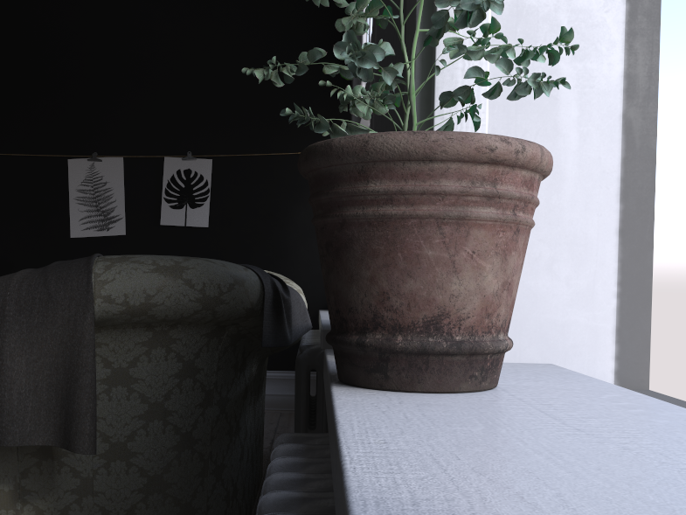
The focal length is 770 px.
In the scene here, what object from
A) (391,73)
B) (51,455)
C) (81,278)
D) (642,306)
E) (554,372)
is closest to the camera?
(391,73)

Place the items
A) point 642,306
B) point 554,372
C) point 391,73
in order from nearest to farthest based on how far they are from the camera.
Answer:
1. point 391,73
2. point 554,372
3. point 642,306

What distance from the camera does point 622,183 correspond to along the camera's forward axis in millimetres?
1550

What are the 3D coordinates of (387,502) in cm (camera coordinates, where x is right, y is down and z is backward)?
(3, 16, -51)

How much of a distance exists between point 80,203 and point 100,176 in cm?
28

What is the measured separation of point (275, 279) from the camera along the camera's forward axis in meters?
2.76

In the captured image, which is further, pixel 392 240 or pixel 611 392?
pixel 611 392

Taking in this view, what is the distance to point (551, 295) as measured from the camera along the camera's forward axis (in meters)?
1.54

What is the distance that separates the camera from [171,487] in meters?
2.47

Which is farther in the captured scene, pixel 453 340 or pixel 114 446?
pixel 114 446

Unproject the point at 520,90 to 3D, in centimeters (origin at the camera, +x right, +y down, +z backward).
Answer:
(25, -23, -111)

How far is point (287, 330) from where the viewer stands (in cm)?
272

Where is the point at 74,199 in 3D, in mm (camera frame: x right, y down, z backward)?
(-2251, -484, -6445)

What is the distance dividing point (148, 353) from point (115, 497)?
0.46 m

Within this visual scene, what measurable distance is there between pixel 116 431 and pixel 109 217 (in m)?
4.34

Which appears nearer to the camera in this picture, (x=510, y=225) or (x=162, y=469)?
(x=510, y=225)

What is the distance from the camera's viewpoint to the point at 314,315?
6485 mm

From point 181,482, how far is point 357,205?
69.1 inches

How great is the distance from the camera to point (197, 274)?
2.32 m

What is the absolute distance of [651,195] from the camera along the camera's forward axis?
61.1 inches

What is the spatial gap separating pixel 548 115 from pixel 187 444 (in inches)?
63.4

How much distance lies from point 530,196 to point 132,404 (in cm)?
170

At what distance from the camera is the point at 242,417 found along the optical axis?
299 centimetres
